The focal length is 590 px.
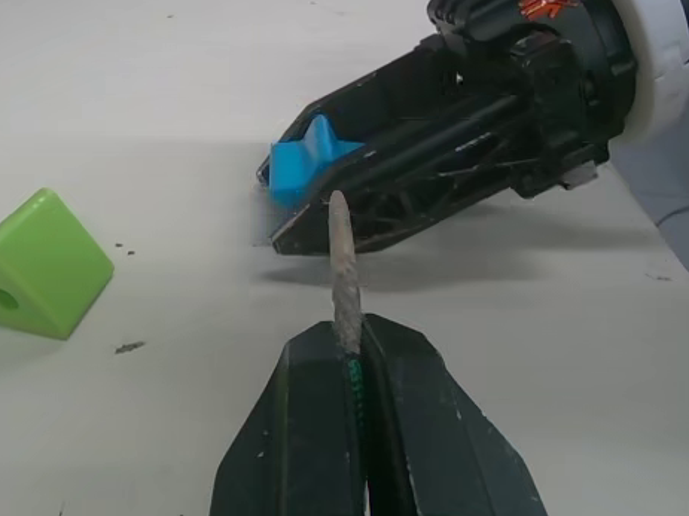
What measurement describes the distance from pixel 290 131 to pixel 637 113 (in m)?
0.11

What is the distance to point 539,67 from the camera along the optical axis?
0.473 ft

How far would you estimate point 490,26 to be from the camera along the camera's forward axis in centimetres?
15.1

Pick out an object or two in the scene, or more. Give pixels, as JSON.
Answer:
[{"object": "lace", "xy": [341, 263]}]

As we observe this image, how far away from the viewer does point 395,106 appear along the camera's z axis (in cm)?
20.0

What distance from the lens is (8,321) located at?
14.9 centimetres

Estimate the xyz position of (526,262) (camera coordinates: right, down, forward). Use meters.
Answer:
(0.055, 0.002, 0.185)

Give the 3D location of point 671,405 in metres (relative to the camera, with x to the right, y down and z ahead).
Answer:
(0.079, 0.036, 0.146)

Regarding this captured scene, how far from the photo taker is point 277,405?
7.2cm

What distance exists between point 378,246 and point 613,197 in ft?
0.34

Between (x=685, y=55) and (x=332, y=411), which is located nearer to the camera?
(x=332, y=411)

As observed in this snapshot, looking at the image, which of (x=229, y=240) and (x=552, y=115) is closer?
(x=552, y=115)

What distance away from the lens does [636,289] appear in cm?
17.9

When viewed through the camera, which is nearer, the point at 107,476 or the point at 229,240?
the point at 107,476

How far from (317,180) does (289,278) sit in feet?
0.10

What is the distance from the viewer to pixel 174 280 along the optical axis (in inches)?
6.71

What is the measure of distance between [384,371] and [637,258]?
0.14 meters

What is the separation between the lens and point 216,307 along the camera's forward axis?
0.533ft
